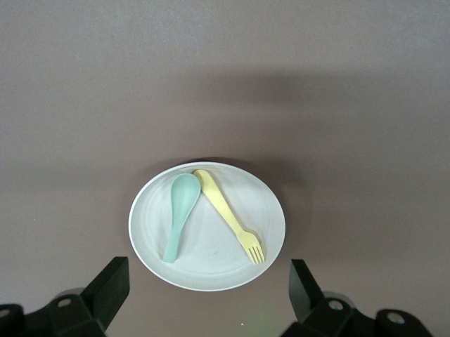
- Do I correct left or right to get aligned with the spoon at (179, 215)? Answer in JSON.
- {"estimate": "left"}
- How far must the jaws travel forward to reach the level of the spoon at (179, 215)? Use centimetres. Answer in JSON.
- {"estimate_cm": 18.6}
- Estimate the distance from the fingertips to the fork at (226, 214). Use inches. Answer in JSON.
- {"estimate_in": 7.5}
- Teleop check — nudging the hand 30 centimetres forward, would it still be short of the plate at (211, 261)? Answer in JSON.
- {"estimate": false}
